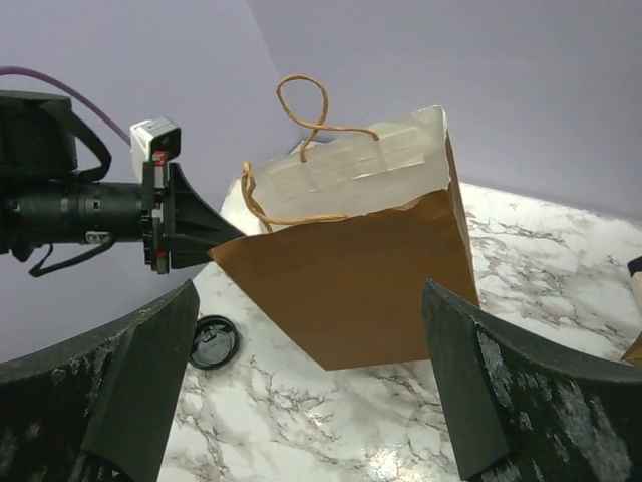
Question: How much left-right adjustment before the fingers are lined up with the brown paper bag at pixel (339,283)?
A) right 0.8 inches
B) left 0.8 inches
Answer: A) right 0.8 inches

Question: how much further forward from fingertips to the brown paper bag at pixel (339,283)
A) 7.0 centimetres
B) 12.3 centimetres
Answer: B) 12.3 centimetres

